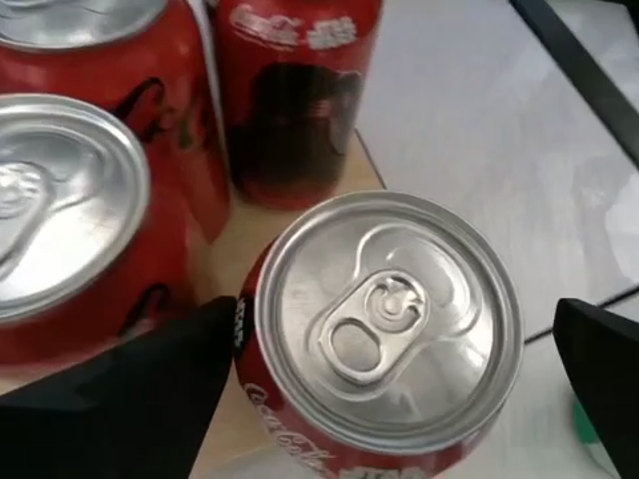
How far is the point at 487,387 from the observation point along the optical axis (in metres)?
0.088

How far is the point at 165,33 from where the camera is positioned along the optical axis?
0.400ft

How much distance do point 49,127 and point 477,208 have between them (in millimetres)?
267

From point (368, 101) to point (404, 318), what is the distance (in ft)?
0.919

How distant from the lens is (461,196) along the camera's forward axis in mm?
304

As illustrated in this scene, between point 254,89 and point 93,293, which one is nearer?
point 93,293

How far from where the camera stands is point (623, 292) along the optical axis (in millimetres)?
277

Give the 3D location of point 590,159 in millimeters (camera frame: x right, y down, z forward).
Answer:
(217, -64, 332)

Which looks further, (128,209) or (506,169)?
(506,169)

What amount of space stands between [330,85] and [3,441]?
0.138 metres

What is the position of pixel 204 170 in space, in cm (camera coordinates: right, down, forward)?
(-4.4, -2.6, 16.8)

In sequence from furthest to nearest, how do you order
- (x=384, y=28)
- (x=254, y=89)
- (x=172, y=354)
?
(x=384, y=28)
(x=254, y=89)
(x=172, y=354)

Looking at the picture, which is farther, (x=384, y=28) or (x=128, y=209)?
(x=384, y=28)

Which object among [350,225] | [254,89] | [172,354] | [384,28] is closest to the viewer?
[172,354]

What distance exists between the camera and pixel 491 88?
361 mm

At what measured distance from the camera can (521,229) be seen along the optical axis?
0.967 feet

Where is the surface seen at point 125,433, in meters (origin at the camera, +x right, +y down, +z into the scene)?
(-0.029, 0.029, 0.066)

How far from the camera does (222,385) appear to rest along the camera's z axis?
100mm

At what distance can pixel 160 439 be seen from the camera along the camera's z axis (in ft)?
0.248

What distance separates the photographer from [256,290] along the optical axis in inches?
3.67

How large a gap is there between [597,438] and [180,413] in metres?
0.232

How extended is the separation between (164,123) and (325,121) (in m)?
0.064

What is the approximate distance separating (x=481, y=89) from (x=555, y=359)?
0.228 meters
